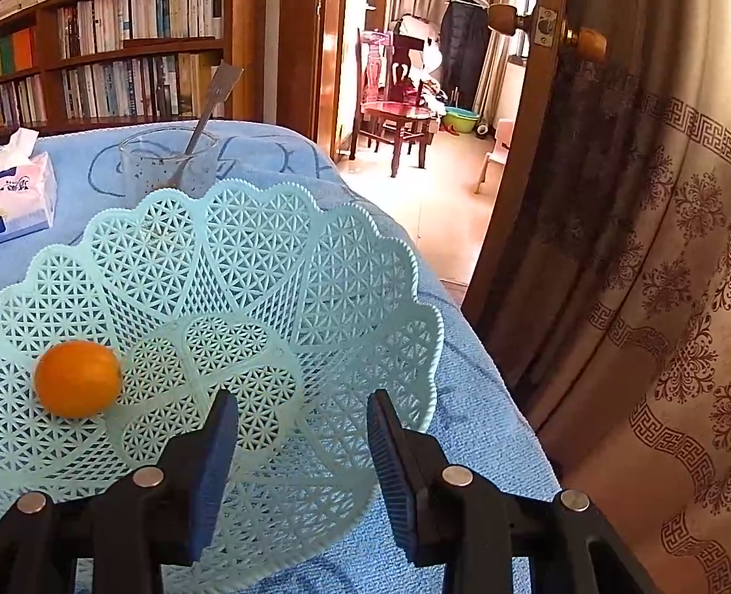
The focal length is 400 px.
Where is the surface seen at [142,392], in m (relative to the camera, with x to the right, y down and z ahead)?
(-0.109, 0.048, 0.173)

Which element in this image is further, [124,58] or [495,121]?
[495,121]

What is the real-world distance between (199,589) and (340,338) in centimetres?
13.1

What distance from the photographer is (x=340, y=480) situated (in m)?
0.128

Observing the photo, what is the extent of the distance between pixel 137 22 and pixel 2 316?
128.9 cm

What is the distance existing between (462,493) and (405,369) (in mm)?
79

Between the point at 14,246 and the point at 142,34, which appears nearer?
the point at 14,246

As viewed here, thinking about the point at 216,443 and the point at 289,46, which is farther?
the point at 289,46

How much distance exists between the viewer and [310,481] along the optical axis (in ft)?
0.448

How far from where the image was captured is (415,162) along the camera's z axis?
286.1cm

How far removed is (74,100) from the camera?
42.39 inches

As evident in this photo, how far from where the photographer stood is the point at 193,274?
0.220m

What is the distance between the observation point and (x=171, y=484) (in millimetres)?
68

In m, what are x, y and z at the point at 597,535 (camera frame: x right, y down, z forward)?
(0.048, 0.045, 0.059)

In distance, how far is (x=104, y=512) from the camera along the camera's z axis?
0.182 feet

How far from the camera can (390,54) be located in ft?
8.186

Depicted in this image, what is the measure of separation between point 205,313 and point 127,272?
2.13 inches

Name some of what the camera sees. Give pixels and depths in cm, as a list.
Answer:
- smaller smooth orange (77, 377): 13.8 cm
- mint-green lattice plastic basket (336, 265): 20.5 cm
- mint lattice plastic basket (304, 278): 21.4 cm
